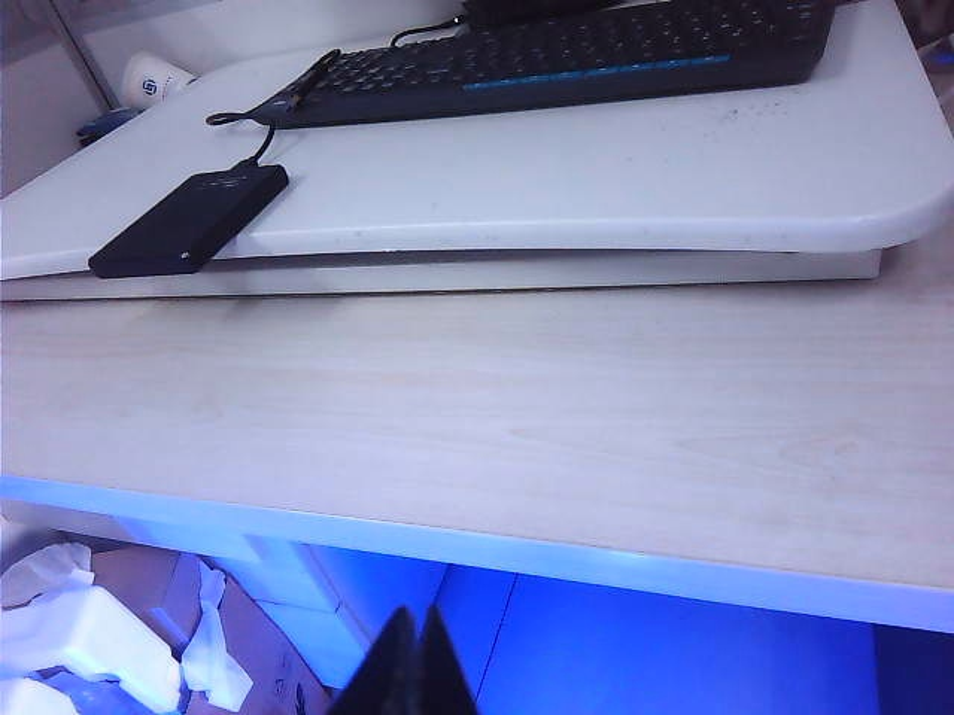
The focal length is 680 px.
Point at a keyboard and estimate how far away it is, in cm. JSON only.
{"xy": [677, 45], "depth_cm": 43.9}
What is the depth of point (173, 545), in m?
0.742
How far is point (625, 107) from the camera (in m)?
0.435
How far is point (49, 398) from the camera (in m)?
0.442
